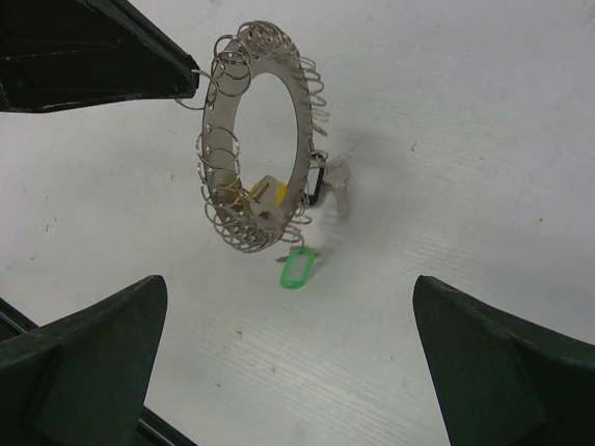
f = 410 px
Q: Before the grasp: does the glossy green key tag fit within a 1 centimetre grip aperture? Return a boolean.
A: false
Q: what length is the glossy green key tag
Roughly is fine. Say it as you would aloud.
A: four centimetres
